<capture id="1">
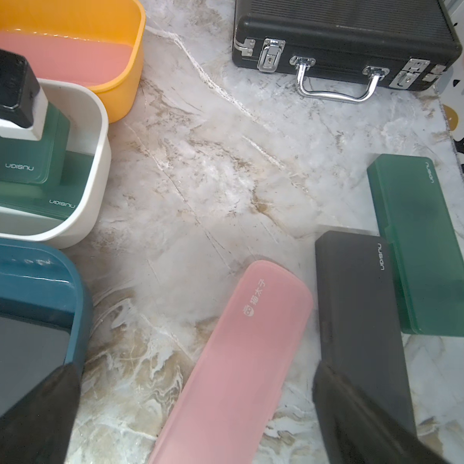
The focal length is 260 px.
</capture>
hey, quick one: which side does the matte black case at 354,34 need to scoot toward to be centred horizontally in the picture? left
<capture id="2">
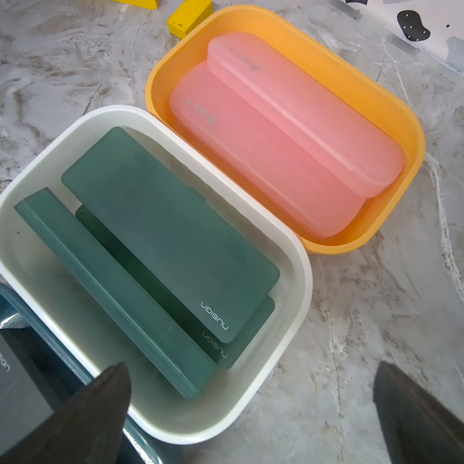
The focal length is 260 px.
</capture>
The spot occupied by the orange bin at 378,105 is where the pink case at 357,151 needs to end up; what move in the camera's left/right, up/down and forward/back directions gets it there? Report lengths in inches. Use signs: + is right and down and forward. [1.2, -2.0, 1.1]
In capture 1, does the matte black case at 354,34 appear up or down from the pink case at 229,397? up
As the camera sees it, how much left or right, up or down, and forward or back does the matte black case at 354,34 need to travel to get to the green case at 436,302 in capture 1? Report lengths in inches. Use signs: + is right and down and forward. [1.6, 12.0, -2.8]
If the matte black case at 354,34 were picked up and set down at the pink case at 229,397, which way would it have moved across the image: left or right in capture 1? left
